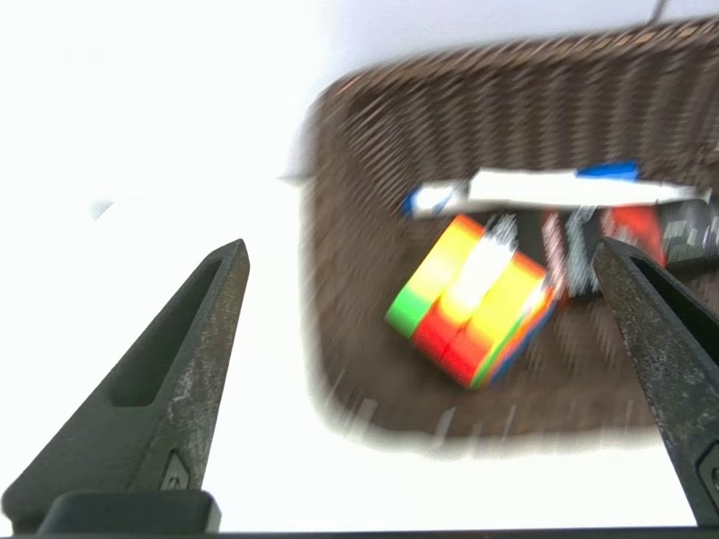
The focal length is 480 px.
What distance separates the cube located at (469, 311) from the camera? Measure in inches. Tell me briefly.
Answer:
The camera is separated from the cube located at (469, 311) by 9.7in.
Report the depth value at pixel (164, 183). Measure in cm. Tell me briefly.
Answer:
The distance between the lens and pixel (164, 183) is 39.6cm.
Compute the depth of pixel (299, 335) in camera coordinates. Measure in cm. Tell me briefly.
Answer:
The distance between the lens and pixel (299, 335) is 32.5cm.
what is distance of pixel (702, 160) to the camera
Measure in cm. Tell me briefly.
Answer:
Relative to the camera, pixel (702, 160) sits at a depth of 30.5cm.
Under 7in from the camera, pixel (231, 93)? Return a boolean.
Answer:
false
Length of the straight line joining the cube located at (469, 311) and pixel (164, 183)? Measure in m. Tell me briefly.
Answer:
Between the cube located at (469, 311) and pixel (164, 183), the distance is 0.276m.
